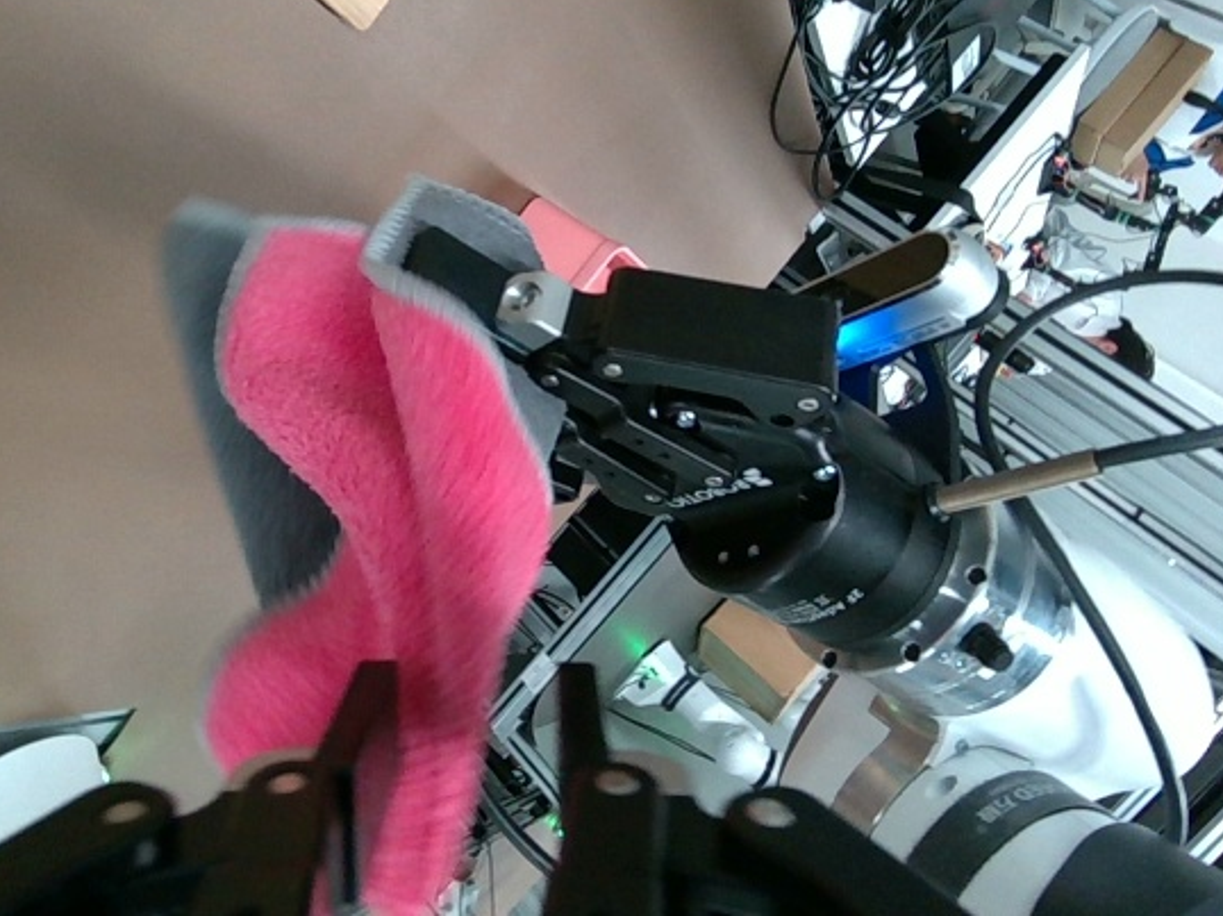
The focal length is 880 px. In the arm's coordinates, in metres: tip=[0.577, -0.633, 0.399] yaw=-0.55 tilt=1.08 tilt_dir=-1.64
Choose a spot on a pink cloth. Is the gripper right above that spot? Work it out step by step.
Pink cloth: at (364, 487)
Where the gripper would land: (399, 619)
Gap right in the image ~ 0.010 m (measured parallel to the ground, though from here the point appears left of the landing spot)
Gap up in the image ~ 0.008 m
Image right, in the arm's axes = (cos(yaw), sin(yaw)) = (cos(-0.55), sin(-0.55)) = (0.853, -0.523)
Image up, in the arm's axes = (-sin(yaw), cos(yaw)) = (0.523, 0.853)
Move = gap right * image right + gap up * image up = 0.010 * (0.853, -0.523) + 0.008 * (0.523, 0.853) = (0.013, 0.002) m
Target = tip + move = (0.577, -0.633) + (0.013, 0.002) = (0.590, -0.631) m
Length of the move = sqrt(0.013**2 + 0.002**2) = 0.013 m
Lined up (within 0.02 m)? 0.013 < 0.02, so yes
